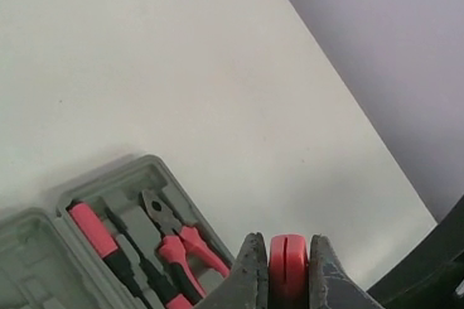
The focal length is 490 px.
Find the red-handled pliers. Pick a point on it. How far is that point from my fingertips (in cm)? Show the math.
Where the fingertips would meet: pixel (291, 249), depth ≈ 14.9 cm
Red-handled pliers: pixel (182, 242), depth ≈ 49.4 cm
Forward = object depth - fingertip depth = 49.4 - 14.9 = 34.5 cm
Right of the fingertips ≈ -11.5 cm
Down from the fingertips ≈ 3.7 cm
Straight-line distance = √(forward² + right² + down²) = √(34.5² + (-11.5)² + 3.7²) = 36.6 cm
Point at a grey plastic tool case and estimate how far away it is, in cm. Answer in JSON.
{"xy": [24, 275], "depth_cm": 40.7}
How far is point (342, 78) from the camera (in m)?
0.893
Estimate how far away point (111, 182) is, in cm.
48.5
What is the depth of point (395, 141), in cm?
87.1
